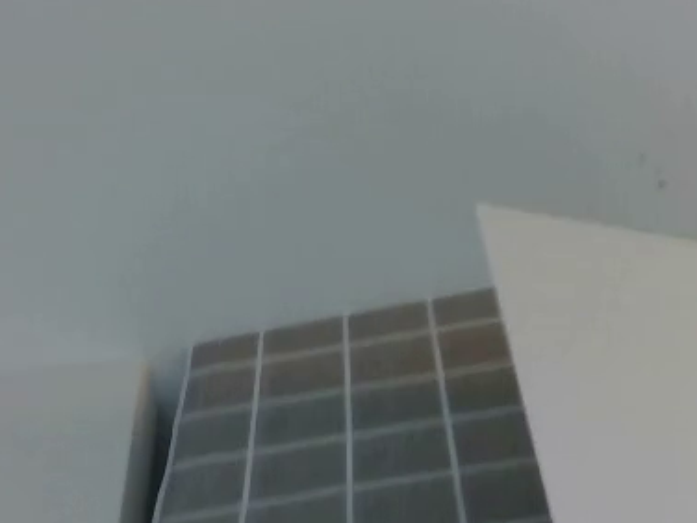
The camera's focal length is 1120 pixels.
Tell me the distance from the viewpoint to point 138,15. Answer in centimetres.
47.1cm
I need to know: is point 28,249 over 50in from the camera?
no
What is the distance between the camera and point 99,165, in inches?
20.0in
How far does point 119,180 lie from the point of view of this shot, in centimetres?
51.4cm
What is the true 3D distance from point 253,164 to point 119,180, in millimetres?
60mm
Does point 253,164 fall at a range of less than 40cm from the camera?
no
